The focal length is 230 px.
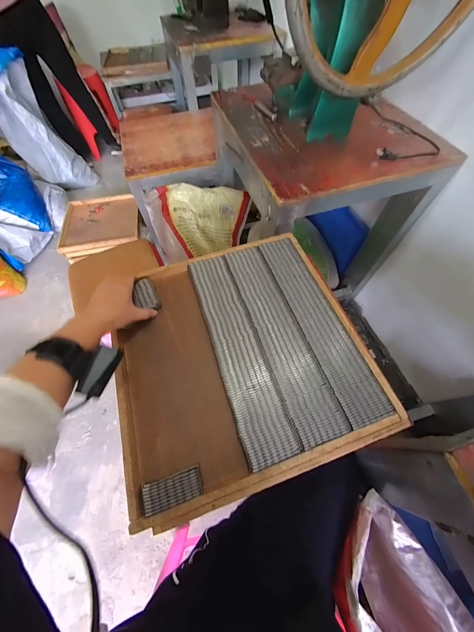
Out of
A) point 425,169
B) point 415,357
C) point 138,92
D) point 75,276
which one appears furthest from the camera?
point 138,92

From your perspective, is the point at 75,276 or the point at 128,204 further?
the point at 128,204

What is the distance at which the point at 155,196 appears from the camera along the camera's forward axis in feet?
2.482

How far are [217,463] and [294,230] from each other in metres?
1.032

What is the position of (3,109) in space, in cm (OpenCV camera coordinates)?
(-149.7, -132.3, 149.4)

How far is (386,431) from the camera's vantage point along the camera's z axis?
14.05 inches

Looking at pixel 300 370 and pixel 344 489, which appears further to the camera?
pixel 344 489

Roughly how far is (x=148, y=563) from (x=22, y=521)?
0.467 metres

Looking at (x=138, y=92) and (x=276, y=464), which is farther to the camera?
(x=138, y=92)

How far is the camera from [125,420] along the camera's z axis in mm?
347

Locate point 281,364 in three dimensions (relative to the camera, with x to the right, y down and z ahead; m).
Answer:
(0.074, 0.081, 0.384)

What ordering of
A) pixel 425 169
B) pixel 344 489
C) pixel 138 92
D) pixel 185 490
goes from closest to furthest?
pixel 185 490 → pixel 344 489 → pixel 425 169 → pixel 138 92

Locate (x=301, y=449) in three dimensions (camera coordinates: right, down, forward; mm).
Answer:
(91, 188, 326)

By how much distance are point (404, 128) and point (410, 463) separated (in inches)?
31.59

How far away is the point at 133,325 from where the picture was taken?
0.430m

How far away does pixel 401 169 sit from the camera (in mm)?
565

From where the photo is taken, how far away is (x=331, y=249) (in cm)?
110.3

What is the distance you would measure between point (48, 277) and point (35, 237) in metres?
0.249

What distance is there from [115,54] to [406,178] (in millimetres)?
2281

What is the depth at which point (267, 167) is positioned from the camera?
22.92 inches

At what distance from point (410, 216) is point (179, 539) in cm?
125.9

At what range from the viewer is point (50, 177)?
1.655 metres

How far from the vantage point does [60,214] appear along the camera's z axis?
4.971ft
